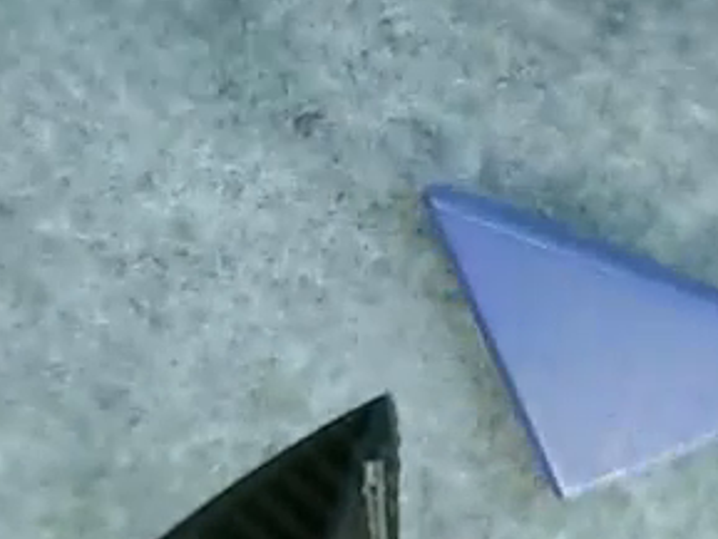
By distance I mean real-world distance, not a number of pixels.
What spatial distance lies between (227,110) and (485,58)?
0.034 metres

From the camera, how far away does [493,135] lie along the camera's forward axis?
147mm

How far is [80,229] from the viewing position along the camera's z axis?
15.3 centimetres

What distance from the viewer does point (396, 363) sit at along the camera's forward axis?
0.157 meters

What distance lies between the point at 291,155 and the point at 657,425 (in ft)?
0.201

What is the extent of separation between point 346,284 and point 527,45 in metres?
0.040

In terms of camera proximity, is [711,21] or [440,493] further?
[440,493]

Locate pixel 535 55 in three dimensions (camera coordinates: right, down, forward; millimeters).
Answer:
(23, -28, 143)

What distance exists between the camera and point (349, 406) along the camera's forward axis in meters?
0.159

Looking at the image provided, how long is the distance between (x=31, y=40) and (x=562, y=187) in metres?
0.071

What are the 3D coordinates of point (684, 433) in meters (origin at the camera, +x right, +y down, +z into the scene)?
(0.044, 0.022, 0.150)

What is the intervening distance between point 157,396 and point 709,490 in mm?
80

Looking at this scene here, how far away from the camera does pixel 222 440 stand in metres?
0.161

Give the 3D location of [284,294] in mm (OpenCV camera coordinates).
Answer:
(-10, 3, 155)

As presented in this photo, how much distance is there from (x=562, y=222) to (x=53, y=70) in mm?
69

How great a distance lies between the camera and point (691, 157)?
146mm

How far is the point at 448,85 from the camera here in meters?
0.145

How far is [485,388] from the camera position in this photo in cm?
15.7

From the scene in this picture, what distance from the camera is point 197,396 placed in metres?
0.159
